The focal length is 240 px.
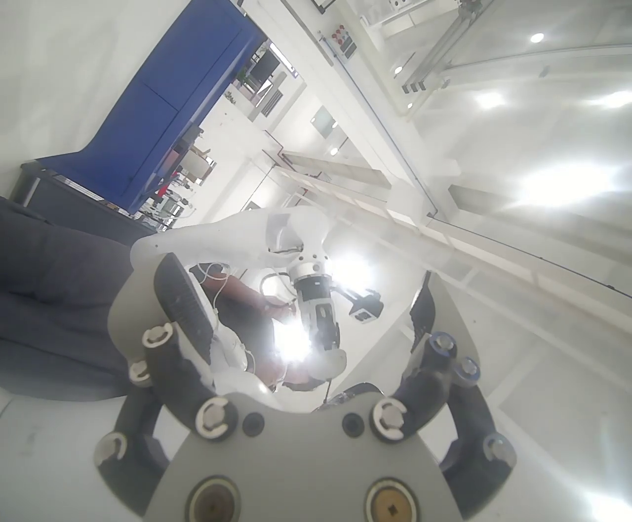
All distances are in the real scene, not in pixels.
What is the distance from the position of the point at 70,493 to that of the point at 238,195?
26.933 ft

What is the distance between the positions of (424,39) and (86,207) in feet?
19.579

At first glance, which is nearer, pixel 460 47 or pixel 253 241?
pixel 253 241

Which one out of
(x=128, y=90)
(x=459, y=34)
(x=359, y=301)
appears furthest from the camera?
(x=459, y=34)

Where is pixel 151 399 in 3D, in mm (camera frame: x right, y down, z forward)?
(-49, 44, 72)

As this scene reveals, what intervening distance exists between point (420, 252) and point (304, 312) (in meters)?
6.056

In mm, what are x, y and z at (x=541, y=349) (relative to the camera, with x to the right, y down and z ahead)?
(3912, 1481, 3678)

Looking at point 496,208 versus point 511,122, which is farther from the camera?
point 496,208

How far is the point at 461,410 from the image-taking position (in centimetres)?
7.1

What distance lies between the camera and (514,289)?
430.5 centimetres

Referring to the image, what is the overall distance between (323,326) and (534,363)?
5.254 metres

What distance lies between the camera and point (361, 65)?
3750 millimetres

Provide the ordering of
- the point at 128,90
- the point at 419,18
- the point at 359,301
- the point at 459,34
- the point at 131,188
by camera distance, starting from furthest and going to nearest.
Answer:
the point at 419,18
the point at 459,34
the point at 131,188
the point at 128,90
the point at 359,301

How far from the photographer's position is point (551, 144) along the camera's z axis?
10.468 ft

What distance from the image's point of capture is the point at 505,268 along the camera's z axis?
13.839ft

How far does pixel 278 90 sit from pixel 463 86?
4896 millimetres

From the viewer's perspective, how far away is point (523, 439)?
3.285 m

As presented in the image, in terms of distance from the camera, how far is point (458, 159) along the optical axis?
4618 millimetres

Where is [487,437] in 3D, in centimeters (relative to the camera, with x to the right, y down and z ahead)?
(5.1, 5.0, 6.3)

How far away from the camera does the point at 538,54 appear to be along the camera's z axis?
2.807 meters

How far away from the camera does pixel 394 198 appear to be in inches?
210.20

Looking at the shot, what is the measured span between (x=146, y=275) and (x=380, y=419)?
0.309ft

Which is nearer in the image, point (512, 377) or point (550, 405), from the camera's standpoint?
point (550, 405)
